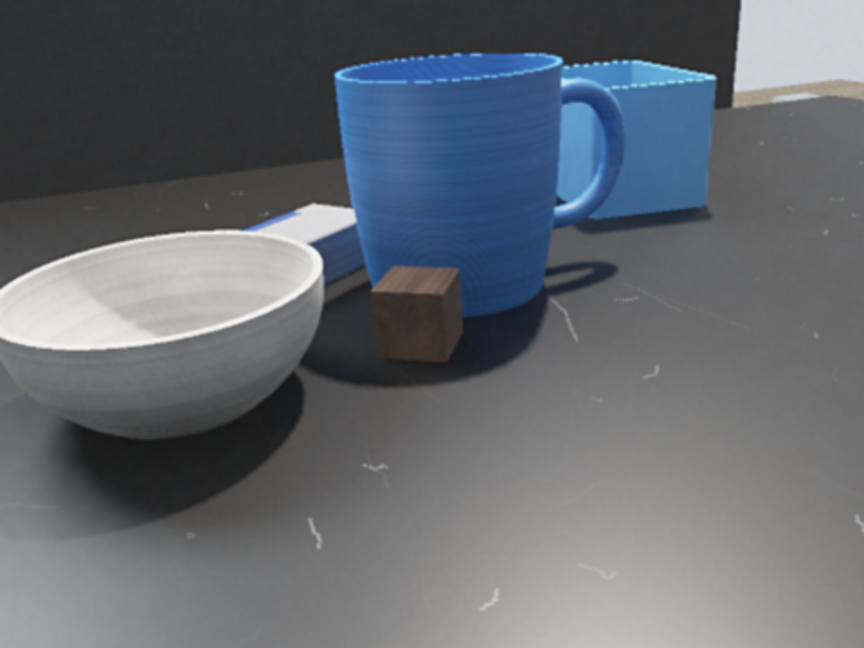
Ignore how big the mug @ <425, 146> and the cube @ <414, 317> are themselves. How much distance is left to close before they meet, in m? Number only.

0.009

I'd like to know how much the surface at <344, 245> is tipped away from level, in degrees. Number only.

90

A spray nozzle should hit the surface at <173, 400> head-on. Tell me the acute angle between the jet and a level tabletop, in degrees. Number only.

24

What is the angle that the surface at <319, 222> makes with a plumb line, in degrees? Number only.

90

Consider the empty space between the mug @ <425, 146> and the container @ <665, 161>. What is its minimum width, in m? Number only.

0.052

